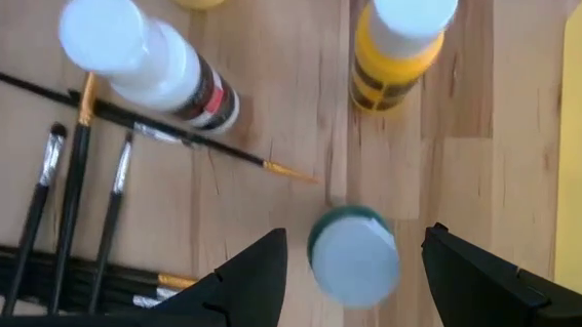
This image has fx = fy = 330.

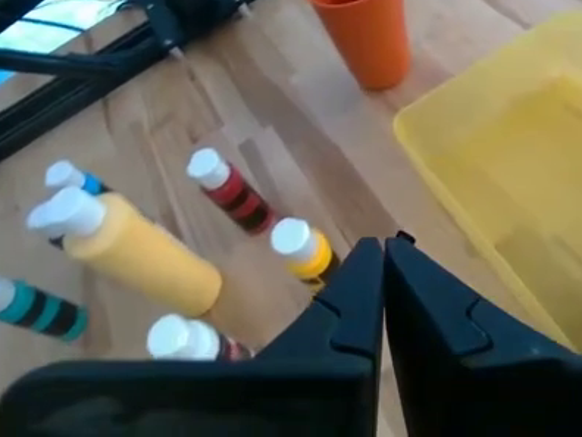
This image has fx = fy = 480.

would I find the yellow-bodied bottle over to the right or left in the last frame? Left
